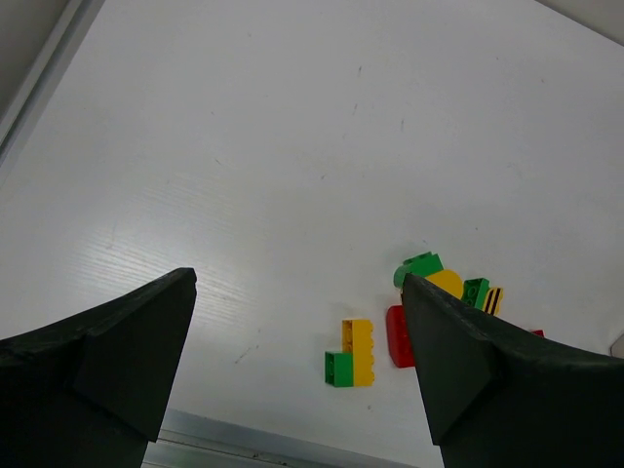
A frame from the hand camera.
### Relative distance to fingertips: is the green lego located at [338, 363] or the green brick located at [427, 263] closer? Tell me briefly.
closer: the green lego

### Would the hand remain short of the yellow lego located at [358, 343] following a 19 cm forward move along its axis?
No

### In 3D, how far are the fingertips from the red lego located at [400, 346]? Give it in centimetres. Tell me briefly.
About 28.0 cm.

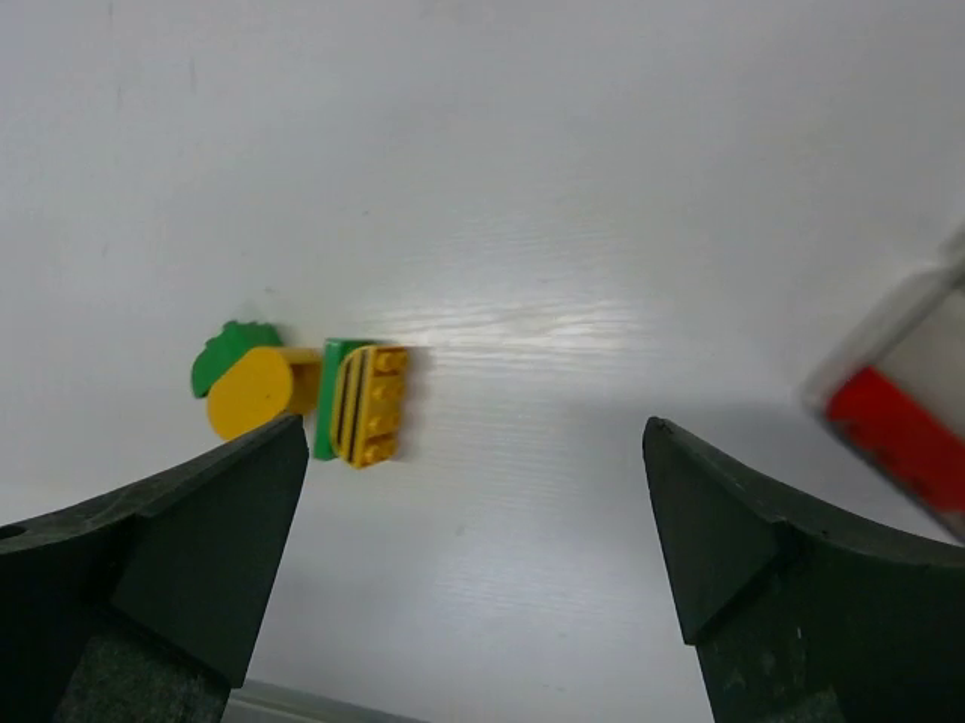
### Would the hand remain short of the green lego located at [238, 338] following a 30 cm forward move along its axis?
No

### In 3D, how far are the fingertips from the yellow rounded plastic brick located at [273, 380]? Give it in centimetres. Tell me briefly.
About 19.6 cm.

